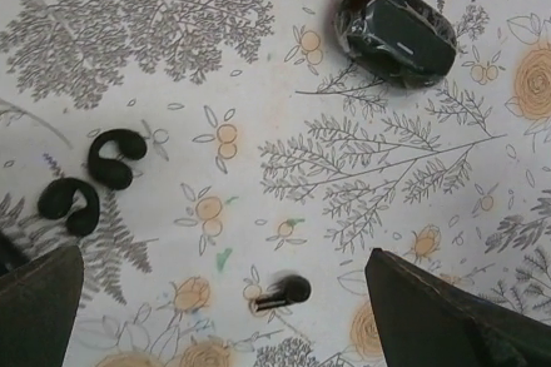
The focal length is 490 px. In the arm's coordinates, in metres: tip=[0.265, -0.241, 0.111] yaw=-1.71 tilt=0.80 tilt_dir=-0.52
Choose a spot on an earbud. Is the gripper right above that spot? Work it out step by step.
Earbud: pixel (109, 172)
Spot straight below the gripper: (160, 214)
Gap right in the image ≈ -0.024 m
Gap up in the image ≈ 0.022 m
Image right, in the arm's axes = (cos(yaw), sin(yaw)) = (cos(-1.71), sin(-1.71)) = (-0.139, -0.990)
Image up, in the arm's axes = (-sin(yaw), cos(yaw)) = (0.990, -0.139)
Move = gap right × image right + gap up × image up = -0.024 × (-0.139, -0.990) + 0.022 × (0.990, -0.139) = (0.025, 0.021) m
Target = tip + move = (0.265, -0.241) + (0.025, 0.021) = (0.290, -0.220) m
Length of the move = √(0.025² + 0.021²) = 0.033 m
Lined up (within 0.02 m)? 0.033 ≥ 0.02, so no
